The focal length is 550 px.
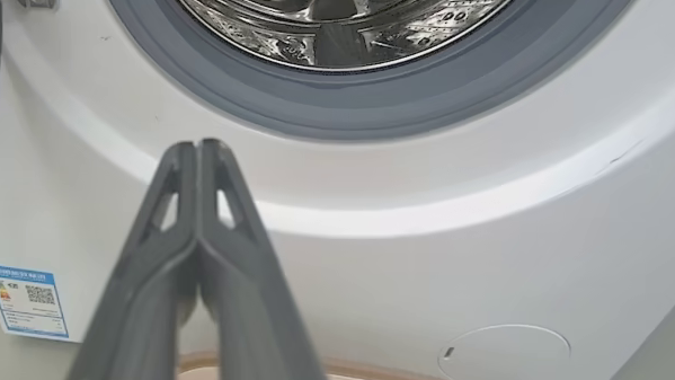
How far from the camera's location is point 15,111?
0.36m

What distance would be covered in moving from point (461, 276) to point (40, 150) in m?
0.35

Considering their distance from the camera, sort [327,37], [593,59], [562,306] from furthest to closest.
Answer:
[327,37] > [562,306] > [593,59]

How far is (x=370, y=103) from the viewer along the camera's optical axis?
1.359 ft

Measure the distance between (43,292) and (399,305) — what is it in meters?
0.33

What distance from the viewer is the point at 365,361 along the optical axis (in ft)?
1.92

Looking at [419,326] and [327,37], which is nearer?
[419,326]

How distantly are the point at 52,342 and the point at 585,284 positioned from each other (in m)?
0.52

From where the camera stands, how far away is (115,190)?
1.377ft

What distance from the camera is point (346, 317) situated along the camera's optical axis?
53.7cm

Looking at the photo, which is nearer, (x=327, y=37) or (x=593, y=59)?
(x=593, y=59)

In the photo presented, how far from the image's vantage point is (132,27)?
1.138ft

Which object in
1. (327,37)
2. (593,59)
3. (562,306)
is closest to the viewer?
(593,59)

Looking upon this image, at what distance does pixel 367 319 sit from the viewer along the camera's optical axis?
539mm

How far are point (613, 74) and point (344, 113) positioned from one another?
173mm

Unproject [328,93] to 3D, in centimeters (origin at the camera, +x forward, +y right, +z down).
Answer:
(42.7, -0.7, -7.3)

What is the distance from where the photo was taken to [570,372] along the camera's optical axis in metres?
0.60

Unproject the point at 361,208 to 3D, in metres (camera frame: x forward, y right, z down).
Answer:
(0.466, 0.017, 0.014)

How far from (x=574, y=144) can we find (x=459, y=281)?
14.5cm

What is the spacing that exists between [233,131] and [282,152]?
4.2 cm

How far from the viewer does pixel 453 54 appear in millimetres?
444

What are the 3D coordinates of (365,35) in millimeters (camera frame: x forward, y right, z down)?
(740, 36, -202)

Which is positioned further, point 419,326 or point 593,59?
point 419,326
